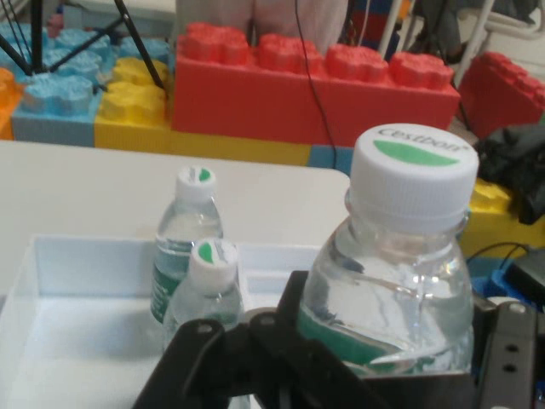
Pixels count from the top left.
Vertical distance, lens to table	38.6 cm
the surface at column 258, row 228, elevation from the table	0.0 cm
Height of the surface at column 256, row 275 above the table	6.8 cm
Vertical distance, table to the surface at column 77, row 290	0.0 cm
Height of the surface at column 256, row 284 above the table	6.2 cm
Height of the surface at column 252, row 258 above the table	5.6 cm
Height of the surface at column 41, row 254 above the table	4.7 cm
